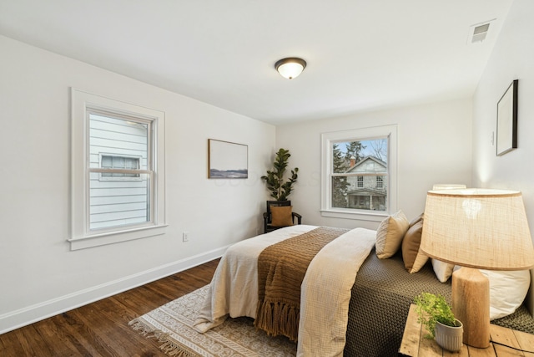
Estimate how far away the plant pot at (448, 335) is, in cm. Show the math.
Opposite edges: (455, 319), (455, 352)
Physical size ≈ 12.8 cm
Apparent size = 352 − 319 = 33 px
Focal length ≈ 250 px
Depth = focal length × physical size ÷ apparent size = 250 × 12.8 ÷ 33 = 97.0 cm
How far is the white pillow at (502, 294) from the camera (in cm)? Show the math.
Opposite edges: (480, 272), (530, 273)
Physical size ≈ 23.8 cm
Apparent size = √((530 − 480)² + (273 − 272)²) = 50 px
Depth = focal length × physical size ÷ apparent size = 250 × 23.8 ÷ 50 = 119.0 cm
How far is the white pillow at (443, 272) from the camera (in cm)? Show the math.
Opposite edges: (431, 260), (454, 267)
Physical size ≈ 14.8 cm
Apparent size = √((454 − 431)² + (267 − 260)²) = 24 px
Depth = focal length × physical size ÷ apparent size = 250 × 14.8 ÷ 24 = 154.2 cm
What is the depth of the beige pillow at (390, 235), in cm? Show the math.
Opposite edges: (401, 211), (379, 258)
Physical size ≈ 40.7 cm
Apparent size = √((401 − 379)² + (258 − 211)²) = 52 px
Depth = focal length × physical size ÷ apparent size = 250 × 40.7 ÷ 52 = 195.7 cm
